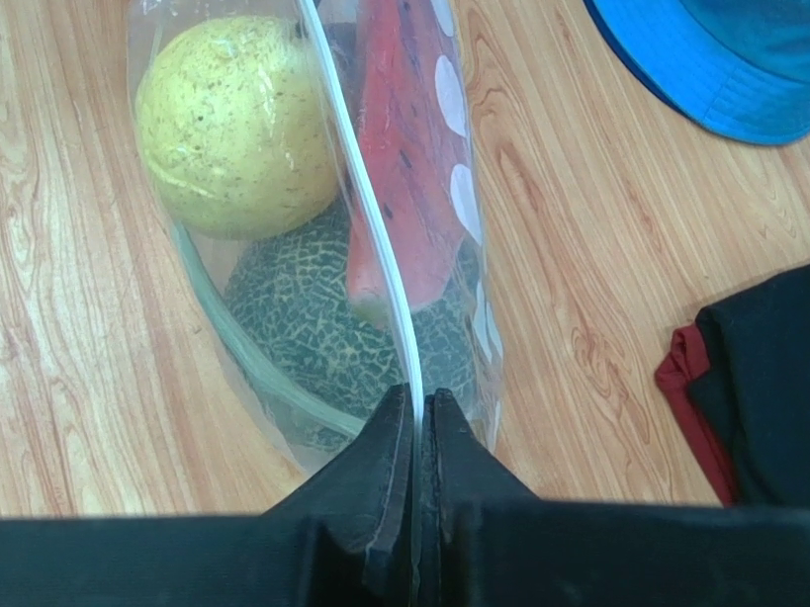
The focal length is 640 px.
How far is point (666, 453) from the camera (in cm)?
39.2
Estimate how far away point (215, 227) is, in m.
0.213
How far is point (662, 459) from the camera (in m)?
0.390
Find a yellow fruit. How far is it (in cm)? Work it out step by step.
Pixel: (231, 118)
Edges: (214, 20), (253, 238)
Span in pixels = sqrt((253 - 214)^2 + (238 - 20)^2) = 221 px
Physical span ≈ 6.8 cm
Depth = focal length * physical span / span in pixels = 640 * 6.8 / 221 = 19.7 cm
